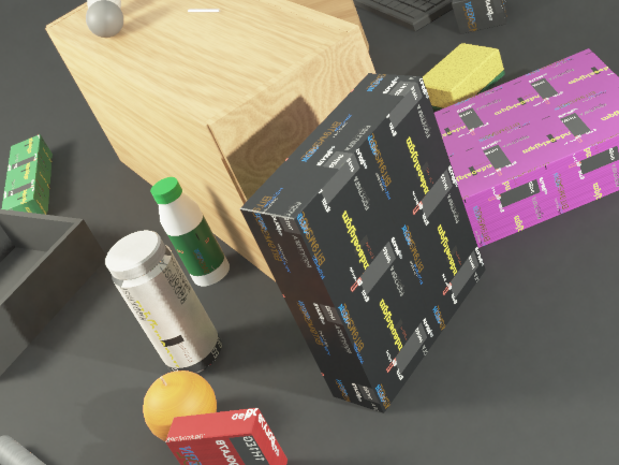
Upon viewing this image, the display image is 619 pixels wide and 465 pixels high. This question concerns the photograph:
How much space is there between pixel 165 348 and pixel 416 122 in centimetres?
33.2

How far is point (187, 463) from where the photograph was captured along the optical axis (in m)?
0.850

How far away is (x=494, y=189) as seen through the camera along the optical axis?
955 millimetres

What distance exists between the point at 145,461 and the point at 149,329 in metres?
0.122

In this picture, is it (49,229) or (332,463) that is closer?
(332,463)

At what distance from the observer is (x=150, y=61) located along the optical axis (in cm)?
108.3

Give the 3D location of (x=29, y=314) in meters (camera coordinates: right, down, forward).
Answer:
(-0.312, 0.091, 1.132)

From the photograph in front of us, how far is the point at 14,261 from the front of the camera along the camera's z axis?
50.41 inches

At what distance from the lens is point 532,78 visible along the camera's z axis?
1.073 meters

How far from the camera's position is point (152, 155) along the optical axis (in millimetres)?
1197

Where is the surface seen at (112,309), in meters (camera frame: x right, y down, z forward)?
(-0.220, 0.086, 1.131)

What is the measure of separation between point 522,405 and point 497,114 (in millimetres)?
347

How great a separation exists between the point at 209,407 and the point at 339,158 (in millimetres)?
271

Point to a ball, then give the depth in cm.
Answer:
(104, 18), 114.6 cm

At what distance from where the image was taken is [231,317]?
1.046 m

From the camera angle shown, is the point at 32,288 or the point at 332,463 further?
the point at 32,288

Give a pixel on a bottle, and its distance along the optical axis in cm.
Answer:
[190,233], 106.1 cm

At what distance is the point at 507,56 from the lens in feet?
4.108
